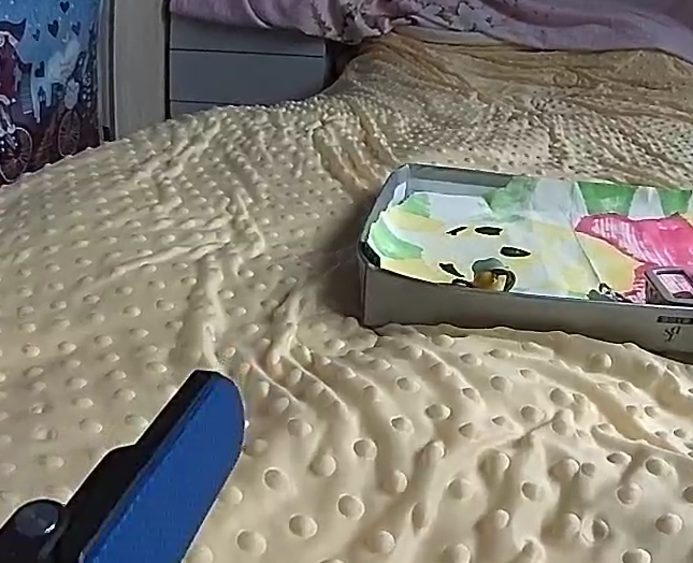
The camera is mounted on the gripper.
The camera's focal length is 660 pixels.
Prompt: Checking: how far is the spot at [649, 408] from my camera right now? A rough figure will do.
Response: About 32 centimetres from the camera.

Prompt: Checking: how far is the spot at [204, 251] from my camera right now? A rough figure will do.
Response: About 46 centimetres from the camera.

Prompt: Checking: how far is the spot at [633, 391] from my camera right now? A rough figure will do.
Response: About 33 centimetres from the camera.

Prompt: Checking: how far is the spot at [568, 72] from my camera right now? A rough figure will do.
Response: About 127 centimetres from the camera.

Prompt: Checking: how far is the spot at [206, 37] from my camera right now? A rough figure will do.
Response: About 150 centimetres from the camera.

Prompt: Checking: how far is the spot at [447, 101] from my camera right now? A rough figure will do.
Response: About 101 centimetres from the camera.

